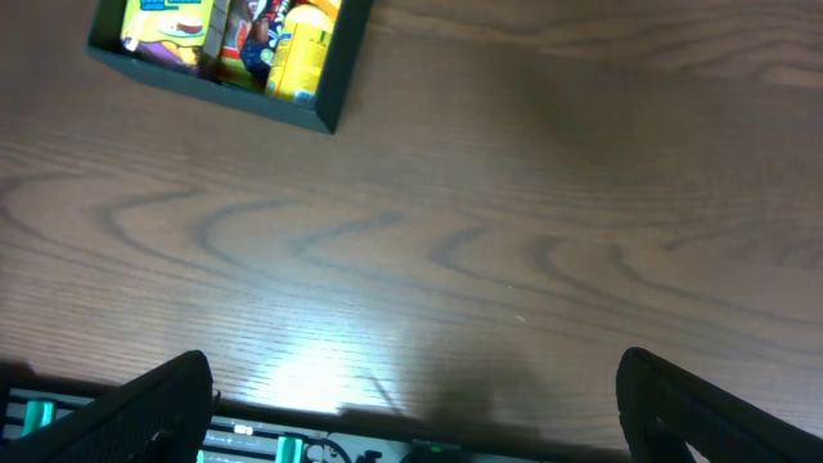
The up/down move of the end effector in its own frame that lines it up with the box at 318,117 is 1.1 cm up.
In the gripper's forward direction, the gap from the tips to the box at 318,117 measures 28.7 cm.
